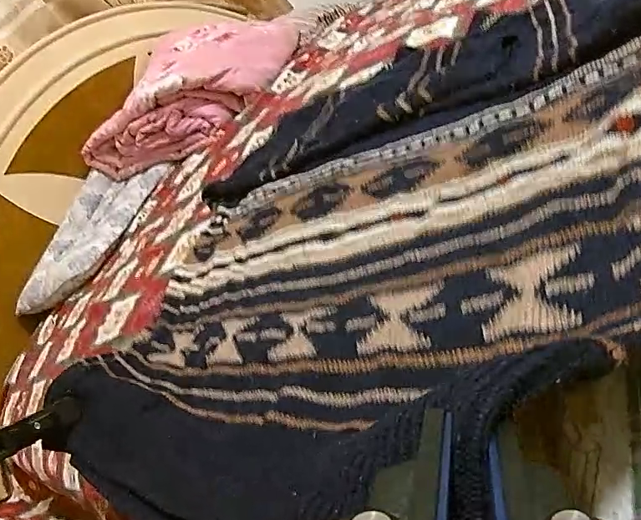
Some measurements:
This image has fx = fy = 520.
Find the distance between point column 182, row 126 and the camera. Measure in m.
1.174 m
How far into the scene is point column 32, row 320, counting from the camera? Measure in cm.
113.5 cm
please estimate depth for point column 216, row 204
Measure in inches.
24.2 in
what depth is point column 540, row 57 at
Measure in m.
0.370 m
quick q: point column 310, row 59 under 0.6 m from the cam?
No
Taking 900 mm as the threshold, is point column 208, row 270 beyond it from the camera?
No
